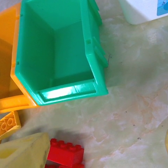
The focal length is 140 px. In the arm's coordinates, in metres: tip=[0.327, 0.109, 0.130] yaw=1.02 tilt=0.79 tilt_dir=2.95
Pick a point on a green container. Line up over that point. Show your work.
Green container: at (58, 52)
Spot straight below the gripper: (134, 131)
Offset right in the image: about -0.139 m
Offset up in the image: about 0.153 m
Image right, in the arm's axes = (cos(yaw), sin(yaw)) = (cos(1.02), sin(1.02)) = (0.523, 0.852)
Image up, in the arm's axes = (-sin(yaw), cos(yaw)) = (-0.852, 0.523)
Move = offset right * image right + offset up * image up = -0.139 * (0.523, 0.852) + 0.153 * (-0.852, 0.523) = (-0.203, -0.038) m
Target = tip + move = (0.327, 0.109) + (-0.203, -0.038) = (0.124, 0.071) m
Distance to move = sqrt((-0.203)^2 + (-0.038)^2) = 0.207 m
Lined up before the move (within 0.02 m)? 0.207 >= 0.02, so no
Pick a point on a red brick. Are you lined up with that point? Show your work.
Red brick: at (65, 152)
Spot straight below the gripper: (134, 131)
Offset right in the image: about -0.095 m
Offset up in the image: about -0.028 m
Image right, in the arm's axes = (cos(yaw), sin(yaw)) = (cos(1.02), sin(1.02)) = (0.523, 0.852)
Image up, in the arm's axes = (-sin(yaw), cos(yaw)) = (-0.852, 0.523)
Move = offset right * image right + offset up * image up = -0.095 * (0.523, 0.852) + (-0.028) * (-0.852, 0.523) = (-0.026, -0.096) m
Target = tip + move = (0.327, 0.109) + (-0.026, -0.096) = (0.301, 0.013) m
Distance to move = sqrt((-0.026)^2 + (-0.096)^2) = 0.099 m
Lined up (within 0.02 m)? 0.099 >= 0.02, so no
